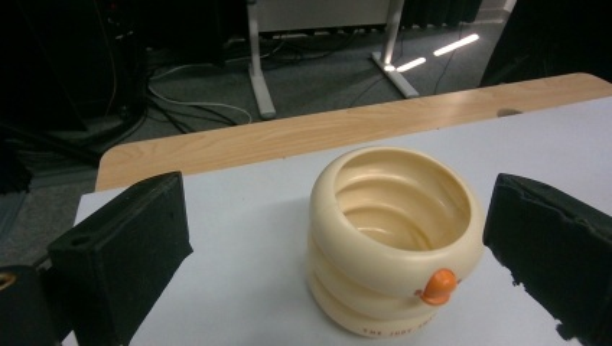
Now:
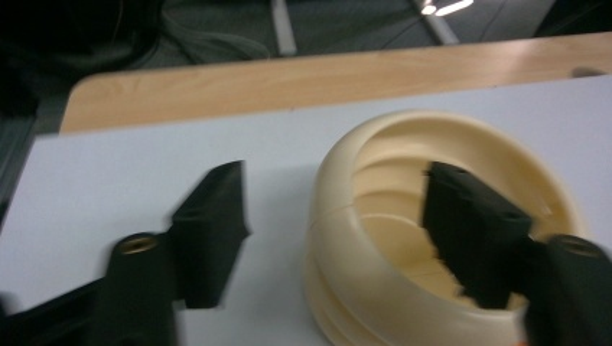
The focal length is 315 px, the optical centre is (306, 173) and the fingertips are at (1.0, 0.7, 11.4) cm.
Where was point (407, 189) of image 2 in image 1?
[375, 204]
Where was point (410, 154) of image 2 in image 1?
[373, 177]
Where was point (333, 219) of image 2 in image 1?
[325, 214]
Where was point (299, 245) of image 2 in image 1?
[302, 254]
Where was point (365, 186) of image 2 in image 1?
[347, 204]
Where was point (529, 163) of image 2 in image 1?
[447, 174]
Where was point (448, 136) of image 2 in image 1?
[396, 162]
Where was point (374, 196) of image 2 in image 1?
[353, 213]
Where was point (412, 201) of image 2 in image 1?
[380, 214]
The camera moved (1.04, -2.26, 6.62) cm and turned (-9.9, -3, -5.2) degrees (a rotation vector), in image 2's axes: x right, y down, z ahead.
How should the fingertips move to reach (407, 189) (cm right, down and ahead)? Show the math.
In image 1: (375, 204)
Lens distortion: small
With the camera's turn undone = (375, 204) rotated by (9.9, 3, 5.2) degrees = (392, 156)
Disparity in y = 156 − 189 = -33 px
Pixels from centre = 156 − 173 = -17 px
Depth = (focal length × move down − pixels from centre × move ahead) ÷ disparity = (315 × (-2.26) − (-17) × 6.62) ÷ (-33) = (-711.9 − (-112.54)) ÷ (-33) = -599.36 ÷ (-33) = 18.2 cm
Right of the camera = (x − centre x) × depth ÷ focal length = (407 − 306) × 18.2 ÷ 315 = 5.8 cm
Down from the camera = (y − centre y) × depth ÷ focal length = (189 − 173) × 18.2 ÷ 315 = 0.9 cm
Offset = (right, down, depth) − fingertips = (5.8, 0.9, 18.2) − (1.0, 0.7, 11.4) = (4.8, 0.2, 6.8) cm
Is that point where the fingertips would close? no
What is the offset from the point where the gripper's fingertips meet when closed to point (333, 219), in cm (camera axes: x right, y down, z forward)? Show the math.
In image 1: (325, 214)
Lens distortion: small
With the camera's turn undone = (325, 214) rotated by (9.9, 3, 5.2) degrees = (340, 162)
Disparity in y = 162 − 219 = -57 px
Pixels from centre = 162 − 173 = -11 px
Depth = (focal length × move down − pixels from centre × move ahead) ÷ disparity = (315 × (-2.26) − (-11) × 6.62) ÷ (-57) = (-711.9 − (-72.82)) ÷ (-57) = -639.08 ÷ (-57) = 11.2 cm
Right of the camera = (x − centre x) × depth ÷ focal length = (333 − 306) × 11.2 ÷ 315 = 1.0 cm
Down from the camera = (y − centre y) × depth ÷ focal length = (219 − 173) × 11.2 ÷ 315 = 1.6 cm
Offset = (right, down, depth) − fingertips = (1.0, 1.6, 11.2) − (1.0, 0.7, 11.4) = (0.0, 0.9, -0.2) cm
Is that point where the fingertips would close? yes
